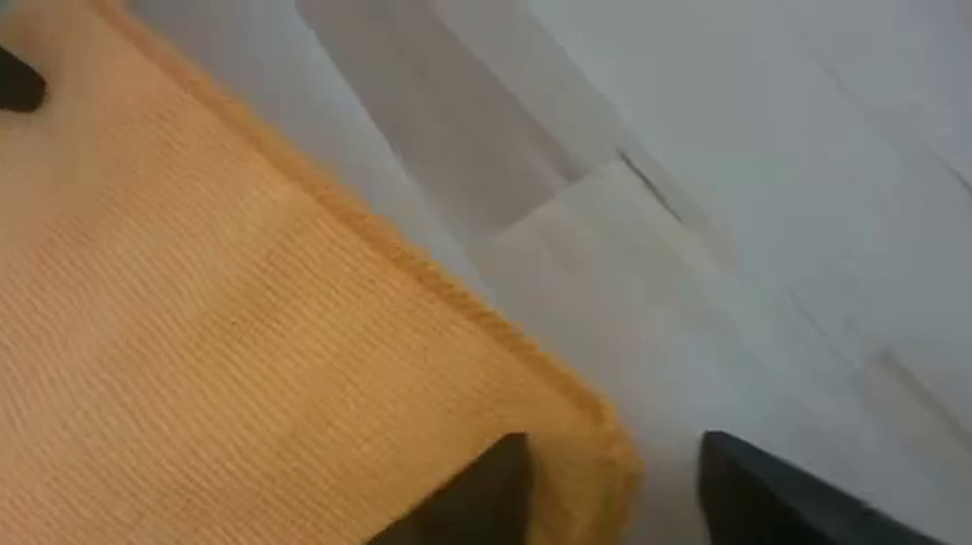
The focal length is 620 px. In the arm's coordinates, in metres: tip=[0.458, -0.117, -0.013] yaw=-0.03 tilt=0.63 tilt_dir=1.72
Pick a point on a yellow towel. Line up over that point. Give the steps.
Yellow towel: pixel (230, 379)
Going straight down, the gripper lands at: (616, 452)
Gap right in the picture ~ -0.073 m
Gap up in the picture ~ 0.014 m
Picture right, in the arm's axes = (cos(yaw), sin(yaw)) = (cos(-0.03), sin(-0.03)) = (1.000, -0.030)
Picture up, in the arm's axes = (-sin(yaw), cos(yaw)) = (0.030, 1.000)
Move = gap right * picture right + gap up * picture up = -0.073 * (1.000, -0.030) + 0.014 * (0.030, 1.000) = (-0.073, 0.016) m
Goal = tip + move = (0.458, -0.117) + (-0.073, 0.016) = (0.385, -0.101) m
Length of the move = sqrt((-0.073)**2 + 0.016**2) = 0.075 m
Lined up to begin with (within 0.02 m)? 0.075 >= 0.02, so no
